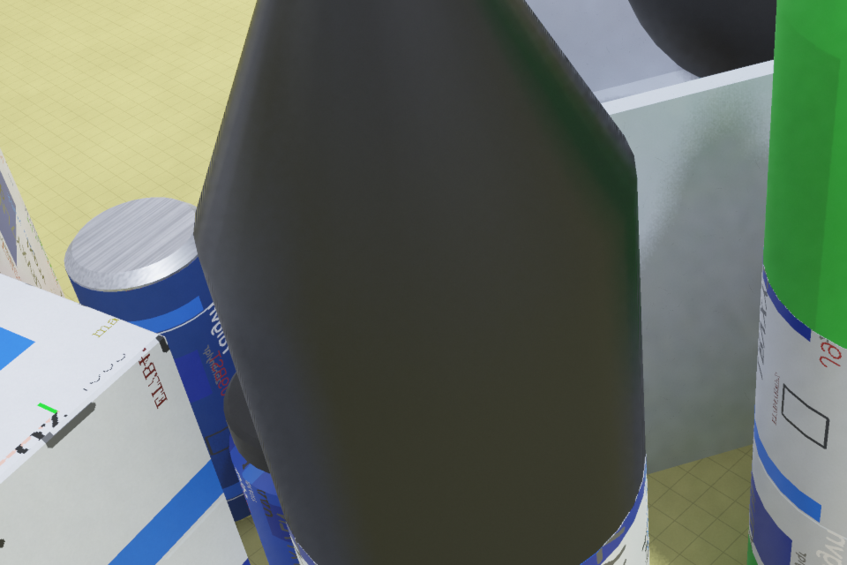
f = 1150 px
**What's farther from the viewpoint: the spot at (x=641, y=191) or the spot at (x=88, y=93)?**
the spot at (x=88, y=93)

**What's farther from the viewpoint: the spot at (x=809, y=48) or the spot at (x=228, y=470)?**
the spot at (x=228, y=470)

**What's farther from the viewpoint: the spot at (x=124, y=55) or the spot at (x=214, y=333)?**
the spot at (x=124, y=55)

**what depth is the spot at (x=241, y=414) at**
37.2 cm

